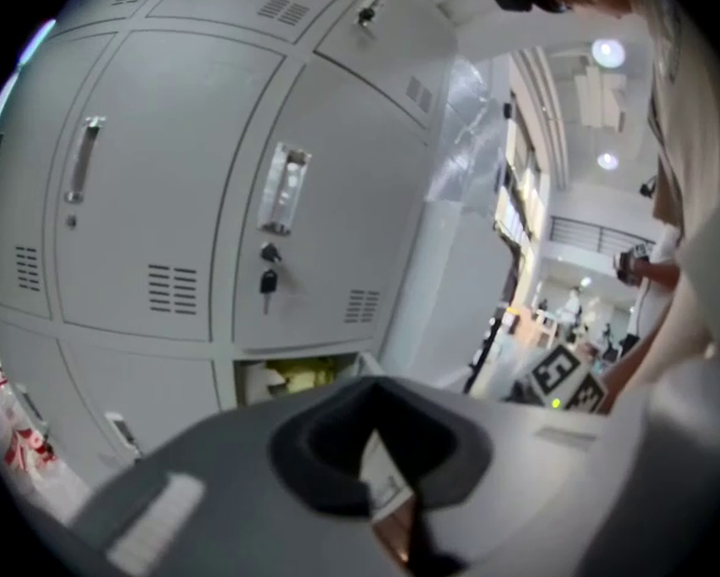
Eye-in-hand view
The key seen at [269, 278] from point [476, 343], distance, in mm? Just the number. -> 751
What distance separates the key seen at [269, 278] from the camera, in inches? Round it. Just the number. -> 7
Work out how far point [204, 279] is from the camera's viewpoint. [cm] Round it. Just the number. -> 20
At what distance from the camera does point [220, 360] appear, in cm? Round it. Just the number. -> 23
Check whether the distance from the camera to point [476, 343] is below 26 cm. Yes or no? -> no
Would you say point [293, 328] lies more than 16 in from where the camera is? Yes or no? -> no
